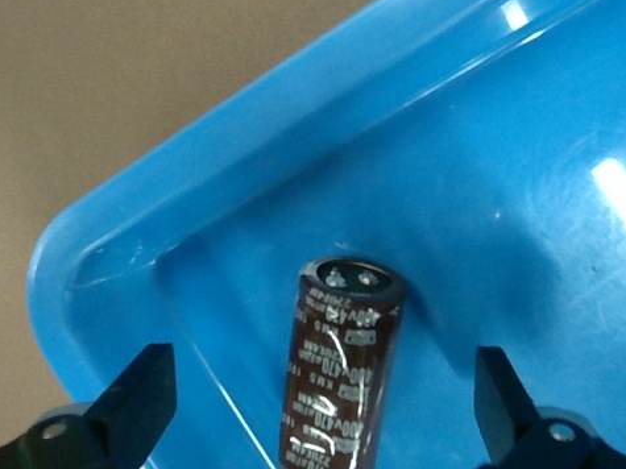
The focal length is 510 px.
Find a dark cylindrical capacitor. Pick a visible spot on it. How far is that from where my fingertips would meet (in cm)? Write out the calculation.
Where the fingertips would meet: at (325, 373), depth ≈ 16.4 cm
Dark cylindrical capacitor: at (348, 310), depth ≈ 12.9 cm
Ahead = object depth - fingertip depth = 12.9 - 16.4 = -3.5 cm
Right of the fingertips ≈ 0.8 cm
Down from the fingertips ≈ -3.0 cm
Straight-line distance = sqrt(ahead^2 + right^2 + down^2) = sqrt((-3.5)^2 + 0.8^2 + (-3.0)^2) = 4.7 cm
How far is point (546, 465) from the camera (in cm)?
9.4
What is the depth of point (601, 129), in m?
0.133
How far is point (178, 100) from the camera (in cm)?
15.8
